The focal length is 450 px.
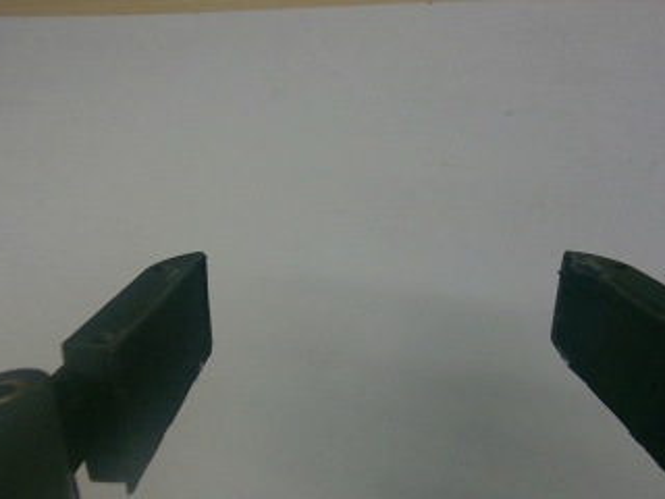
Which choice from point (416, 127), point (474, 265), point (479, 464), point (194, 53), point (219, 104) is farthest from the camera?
point (194, 53)

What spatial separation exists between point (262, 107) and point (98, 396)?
25.1 cm

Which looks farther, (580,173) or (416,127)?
(416,127)

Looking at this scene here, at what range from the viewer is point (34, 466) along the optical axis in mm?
51

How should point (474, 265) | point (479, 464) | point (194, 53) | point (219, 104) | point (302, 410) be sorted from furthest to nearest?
point (194, 53), point (219, 104), point (474, 265), point (302, 410), point (479, 464)

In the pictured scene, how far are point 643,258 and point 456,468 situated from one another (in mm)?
114

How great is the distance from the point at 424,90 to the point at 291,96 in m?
0.084

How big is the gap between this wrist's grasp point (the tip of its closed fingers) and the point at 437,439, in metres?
0.077

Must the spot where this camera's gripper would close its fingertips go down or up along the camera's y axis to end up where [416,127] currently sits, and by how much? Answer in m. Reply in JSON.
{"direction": "up", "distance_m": 0.074}

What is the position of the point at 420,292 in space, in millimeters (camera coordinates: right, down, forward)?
(37, 18, 190)

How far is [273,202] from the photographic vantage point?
237 mm

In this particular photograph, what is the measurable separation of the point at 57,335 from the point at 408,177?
0.605 feet

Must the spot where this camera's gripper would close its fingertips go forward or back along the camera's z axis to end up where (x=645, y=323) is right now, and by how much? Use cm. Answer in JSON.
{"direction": "back", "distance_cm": 4.0}

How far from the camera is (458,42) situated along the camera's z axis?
29.3 cm

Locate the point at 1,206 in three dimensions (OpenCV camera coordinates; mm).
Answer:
(-202, -26, 277)

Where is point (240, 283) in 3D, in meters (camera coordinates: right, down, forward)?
(-0.042, 0.016, 0.209)

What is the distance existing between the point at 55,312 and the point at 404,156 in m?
0.191

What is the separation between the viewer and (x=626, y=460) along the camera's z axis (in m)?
0.140

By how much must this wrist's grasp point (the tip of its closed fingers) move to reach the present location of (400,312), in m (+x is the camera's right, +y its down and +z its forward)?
(0.017, 0.020, 0.073)

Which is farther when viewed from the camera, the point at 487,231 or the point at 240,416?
the point at 487,231

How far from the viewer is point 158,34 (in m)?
0.380

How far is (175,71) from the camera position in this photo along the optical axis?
33.7 cm

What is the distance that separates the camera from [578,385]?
15.6 centimetres

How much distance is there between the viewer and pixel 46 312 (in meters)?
0.221

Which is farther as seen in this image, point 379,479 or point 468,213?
point 468,213

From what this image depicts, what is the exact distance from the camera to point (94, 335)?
0.216 ft

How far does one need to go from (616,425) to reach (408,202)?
123 mm
